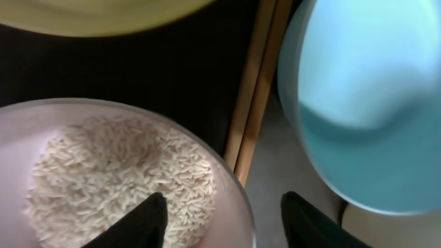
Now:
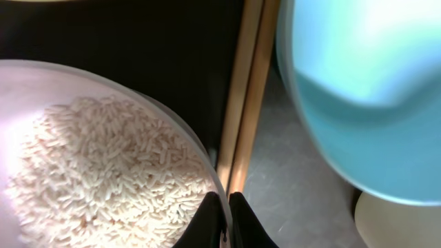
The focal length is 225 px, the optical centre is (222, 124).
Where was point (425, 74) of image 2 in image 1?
[400, 101]
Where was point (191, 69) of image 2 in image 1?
[200, 93]
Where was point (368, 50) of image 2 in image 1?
[354, 79]
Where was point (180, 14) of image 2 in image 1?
[192, 45]
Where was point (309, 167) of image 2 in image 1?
[302, 180]
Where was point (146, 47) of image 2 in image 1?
[159, 73]
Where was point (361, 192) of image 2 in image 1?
[347, 203]
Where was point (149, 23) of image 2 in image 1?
[164, 51]
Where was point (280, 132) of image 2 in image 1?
[278, 149]
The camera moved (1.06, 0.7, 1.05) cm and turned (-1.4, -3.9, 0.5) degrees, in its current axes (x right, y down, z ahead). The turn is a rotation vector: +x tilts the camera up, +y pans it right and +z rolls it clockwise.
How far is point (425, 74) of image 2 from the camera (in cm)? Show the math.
In image 1: (400, 101)
Lens distortion: small
With the camera's turn undone = (400, 101) rotated by (1.4, 3.9, -0.5) degrees = (427, 92)
Shift in y = 92 - 74 = 18 px
Pixels from centre = 92 - 124 = -32 px
Depth = (focal length * move down - pixels from centre * move ahead) / shift = (225 * 0.7 - (-32) * 1.05) / 18 = (157.5 - (-33.6)) / 18 = 191.1 / 18 = 10.6 cm
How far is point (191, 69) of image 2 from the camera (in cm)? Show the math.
In image 1: (200, 93)
Lens distortion: small
With the camera's turn undone = (200, 93) rotated by (1.4, 3.9, -0.5) degrees = (215, 88)
Shift in x = 215 - 191 = 24 px
Pixels from centre = 215 - 222 = -7 px
Depth = (focal length * move right - pixels from centre * move ahead) / shift = (225 * 1.06 - (-7) * 1.05) / 24 = (238.5 - (-7.35)) / 24 = 245.85 / 24 = 10.2 cm
